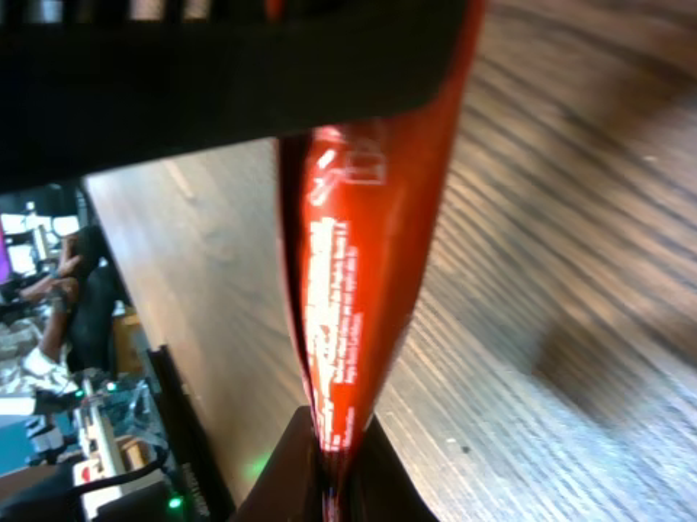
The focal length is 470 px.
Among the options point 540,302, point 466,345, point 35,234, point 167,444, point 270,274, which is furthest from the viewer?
point 35,234

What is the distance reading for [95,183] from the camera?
0.666m

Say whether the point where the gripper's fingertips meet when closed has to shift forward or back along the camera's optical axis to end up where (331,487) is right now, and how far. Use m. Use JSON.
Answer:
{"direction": "back", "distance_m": 0.018}

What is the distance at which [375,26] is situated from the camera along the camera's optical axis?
46 mm

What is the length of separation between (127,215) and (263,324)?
1.083 ft

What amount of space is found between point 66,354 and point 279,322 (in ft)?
6.172

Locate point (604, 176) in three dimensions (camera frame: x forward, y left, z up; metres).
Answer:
(0.096, -0.052, 0.017)

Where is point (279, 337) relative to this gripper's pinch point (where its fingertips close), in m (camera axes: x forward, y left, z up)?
(0.141, 0.033, -0.004)

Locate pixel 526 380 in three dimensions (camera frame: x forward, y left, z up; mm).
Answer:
(120, -45, -30)

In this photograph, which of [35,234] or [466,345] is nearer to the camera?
[466,345]

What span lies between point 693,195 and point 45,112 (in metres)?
0.097

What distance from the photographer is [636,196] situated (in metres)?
0.091

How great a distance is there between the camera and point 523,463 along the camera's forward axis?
12.5cm

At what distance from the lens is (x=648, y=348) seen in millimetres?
94

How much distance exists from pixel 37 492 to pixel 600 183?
0.369 m

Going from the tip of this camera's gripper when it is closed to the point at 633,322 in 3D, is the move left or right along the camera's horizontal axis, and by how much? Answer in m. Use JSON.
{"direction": "right", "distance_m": 0.060}

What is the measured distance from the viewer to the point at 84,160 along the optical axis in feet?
0.112

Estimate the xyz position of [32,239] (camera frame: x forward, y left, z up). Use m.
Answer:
(2.386, 1.629, 0.109)

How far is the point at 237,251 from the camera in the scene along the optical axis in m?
0.263

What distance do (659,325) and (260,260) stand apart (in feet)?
0.593

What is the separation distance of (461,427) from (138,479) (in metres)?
0.310

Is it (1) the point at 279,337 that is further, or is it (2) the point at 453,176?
(1) the point at 279,337

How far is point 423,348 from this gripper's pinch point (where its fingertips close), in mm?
61

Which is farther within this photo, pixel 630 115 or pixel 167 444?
pixel 167 444

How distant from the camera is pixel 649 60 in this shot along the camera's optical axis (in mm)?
86

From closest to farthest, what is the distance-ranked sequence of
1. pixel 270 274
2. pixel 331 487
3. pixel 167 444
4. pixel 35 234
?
pixel 331 487
pixel 270 274
pixel 167 444
pixel 35 234

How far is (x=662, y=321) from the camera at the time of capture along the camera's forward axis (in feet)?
0.300
